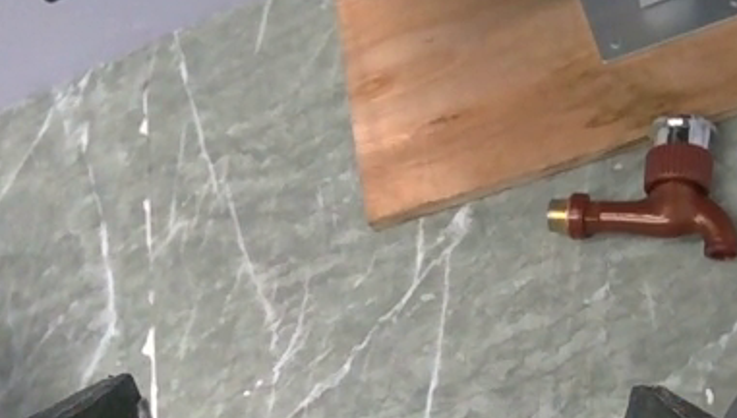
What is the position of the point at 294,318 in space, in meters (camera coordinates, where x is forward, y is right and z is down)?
(0.551, -0.048, 0.072)

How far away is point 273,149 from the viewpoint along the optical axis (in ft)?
2.066

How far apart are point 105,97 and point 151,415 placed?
0.984 feet

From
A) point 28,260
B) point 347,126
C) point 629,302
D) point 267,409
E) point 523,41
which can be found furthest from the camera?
point 28,260

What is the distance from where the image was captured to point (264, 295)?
57.0cm

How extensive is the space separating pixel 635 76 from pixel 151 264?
0.360 metres

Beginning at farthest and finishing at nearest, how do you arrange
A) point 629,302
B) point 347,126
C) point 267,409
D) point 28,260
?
1. point 28,260
2. point 347,126
3. point 267,409
4. point 629,302

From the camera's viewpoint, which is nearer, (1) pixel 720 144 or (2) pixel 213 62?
(1) pixel 720 144

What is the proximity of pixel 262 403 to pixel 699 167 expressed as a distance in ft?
0.980

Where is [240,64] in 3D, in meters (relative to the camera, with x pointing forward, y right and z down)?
(0.686, -0.100, -0.112)

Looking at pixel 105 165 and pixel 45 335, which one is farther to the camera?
pixel 105 165

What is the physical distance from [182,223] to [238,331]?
4.32 inches

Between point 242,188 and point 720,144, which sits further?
point 242,188

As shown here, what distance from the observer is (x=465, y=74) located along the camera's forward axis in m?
0.580

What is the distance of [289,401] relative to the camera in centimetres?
52.2

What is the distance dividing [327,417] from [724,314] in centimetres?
23.8

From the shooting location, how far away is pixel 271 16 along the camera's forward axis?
698 mm

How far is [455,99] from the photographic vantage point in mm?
574

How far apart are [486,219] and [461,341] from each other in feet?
0.271

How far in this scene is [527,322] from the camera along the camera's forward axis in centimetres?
48.7

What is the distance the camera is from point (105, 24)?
727 mm

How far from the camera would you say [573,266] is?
1.614 ft

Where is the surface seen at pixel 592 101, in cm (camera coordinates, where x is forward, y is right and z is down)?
(53.2, 14.2, -6.7)
